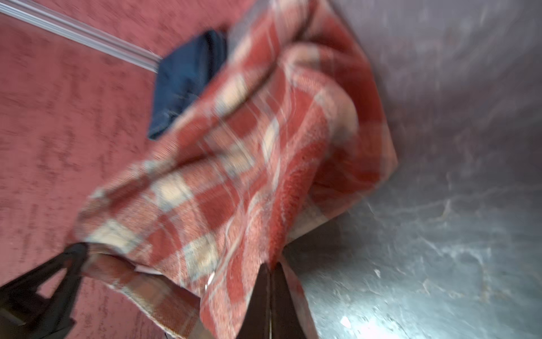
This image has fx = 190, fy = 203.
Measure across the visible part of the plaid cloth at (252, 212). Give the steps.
Physical size ~ 37.2 cm
Opposite edges: (153, 320), (374, 83)
Apparent size = sqrt((374 - 153)**2 + (320 - 83)**2) = 324 px
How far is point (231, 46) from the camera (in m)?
0.440
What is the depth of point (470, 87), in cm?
13.6
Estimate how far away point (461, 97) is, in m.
0.139
